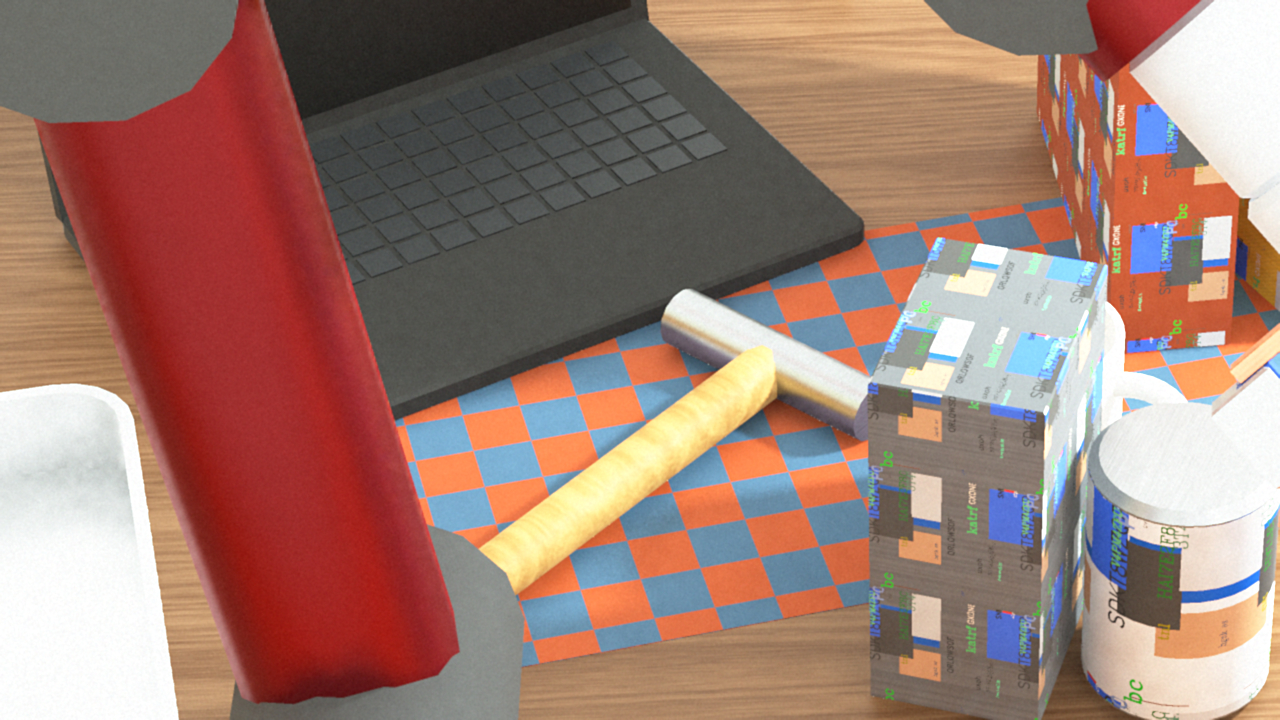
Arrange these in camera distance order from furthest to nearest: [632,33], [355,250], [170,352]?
[632,33]
[355,250]
[170,352]

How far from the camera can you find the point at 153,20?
1080mm

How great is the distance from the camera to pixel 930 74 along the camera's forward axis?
1.92 meters

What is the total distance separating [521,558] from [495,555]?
1.1 centimetres

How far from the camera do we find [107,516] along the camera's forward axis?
5.505ft

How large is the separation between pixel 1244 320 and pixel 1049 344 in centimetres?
29.1

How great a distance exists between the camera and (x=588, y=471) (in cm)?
165.3

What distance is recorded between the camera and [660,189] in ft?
6.02

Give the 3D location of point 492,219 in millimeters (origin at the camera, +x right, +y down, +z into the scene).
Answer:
(-68, -65, 1819)

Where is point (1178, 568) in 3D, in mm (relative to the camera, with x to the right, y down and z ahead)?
(205, 79, 1498)

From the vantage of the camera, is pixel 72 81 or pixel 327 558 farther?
pixel 327 558

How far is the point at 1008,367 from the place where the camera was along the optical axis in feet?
4.85

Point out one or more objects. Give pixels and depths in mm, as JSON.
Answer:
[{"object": "box", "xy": [983, 478], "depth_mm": 1484}, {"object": "hammer", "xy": [685, 428], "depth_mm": 1675}]

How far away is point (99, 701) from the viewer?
1.59 m

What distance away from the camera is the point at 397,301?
177.4 centimetres

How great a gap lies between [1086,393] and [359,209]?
0.44m

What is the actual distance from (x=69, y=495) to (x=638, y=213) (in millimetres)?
303

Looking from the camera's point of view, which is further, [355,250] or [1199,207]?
[355,250]
